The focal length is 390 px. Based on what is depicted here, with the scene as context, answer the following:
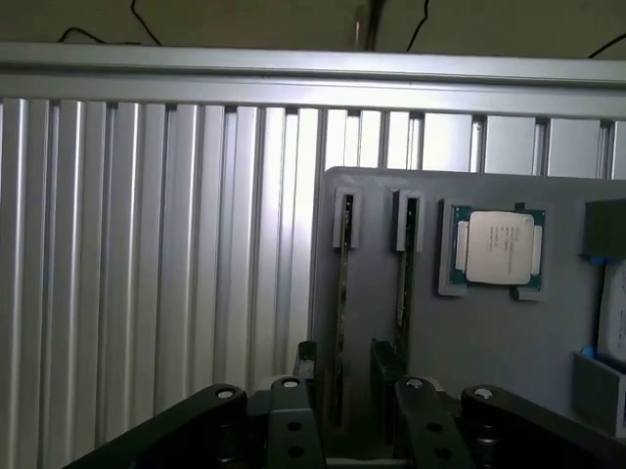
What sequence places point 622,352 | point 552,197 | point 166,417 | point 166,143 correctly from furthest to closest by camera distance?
point 166,143 > point 552,197 > point 622,352 > point 166,417

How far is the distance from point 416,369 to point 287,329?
0.085 meters

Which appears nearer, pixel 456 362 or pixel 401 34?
pixel 456 362

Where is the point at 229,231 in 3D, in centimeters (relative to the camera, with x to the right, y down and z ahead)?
(-5.4, -0.5, 25.3)

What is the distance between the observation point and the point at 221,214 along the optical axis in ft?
0.828

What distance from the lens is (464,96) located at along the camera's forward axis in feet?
0.795

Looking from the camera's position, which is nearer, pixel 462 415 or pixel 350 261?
pixel 462 415

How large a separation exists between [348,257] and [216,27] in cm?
110.8

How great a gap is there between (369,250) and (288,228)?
5.4cm

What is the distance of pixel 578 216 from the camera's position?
23.2cm

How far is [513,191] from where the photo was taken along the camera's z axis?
0.770 feet

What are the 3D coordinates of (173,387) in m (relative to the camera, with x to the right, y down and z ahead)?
(-0.092, 0.099, 0.254)

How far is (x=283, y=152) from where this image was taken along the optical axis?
0.821ft

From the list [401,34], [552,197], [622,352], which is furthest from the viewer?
[401,34]

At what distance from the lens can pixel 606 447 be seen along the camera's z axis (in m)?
0.076

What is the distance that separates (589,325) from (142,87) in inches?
12.70

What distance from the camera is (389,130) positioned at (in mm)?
245

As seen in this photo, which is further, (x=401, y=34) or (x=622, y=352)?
(x=401, y=34)

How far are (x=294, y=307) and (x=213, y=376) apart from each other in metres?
0.072

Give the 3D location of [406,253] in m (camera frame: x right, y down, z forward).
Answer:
(0.054, 0.008, 0.221)

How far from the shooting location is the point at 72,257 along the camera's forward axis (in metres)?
0.257

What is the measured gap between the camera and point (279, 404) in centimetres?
9.5
